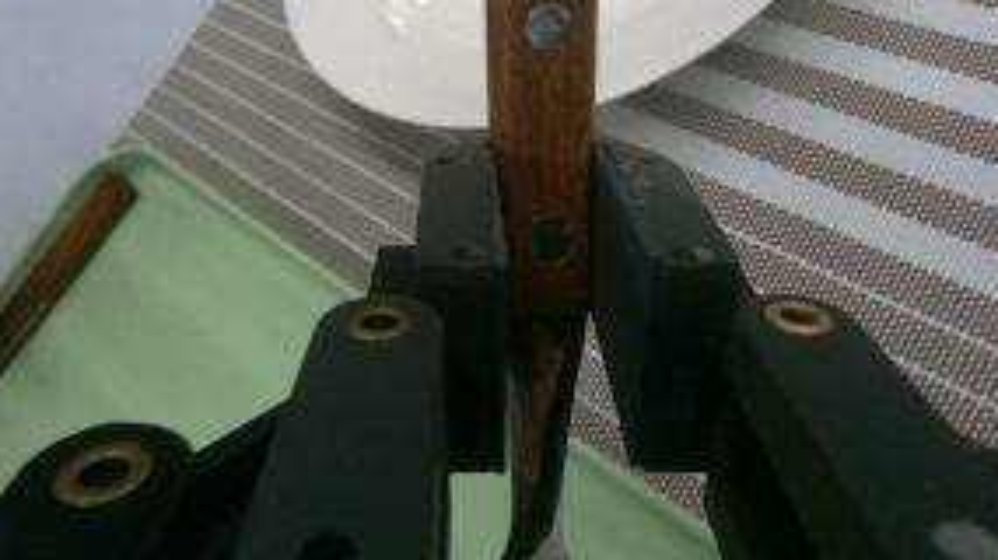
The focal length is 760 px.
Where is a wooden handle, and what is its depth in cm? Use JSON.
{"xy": [523, 57], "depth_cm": 8.7}
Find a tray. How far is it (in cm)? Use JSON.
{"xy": [166, 344], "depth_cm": 28.6}
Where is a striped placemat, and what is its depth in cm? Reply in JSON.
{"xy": [947, 134], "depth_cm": 20.6}
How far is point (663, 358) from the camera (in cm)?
7.7
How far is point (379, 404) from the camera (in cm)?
6.2
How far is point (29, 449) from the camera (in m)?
0.29
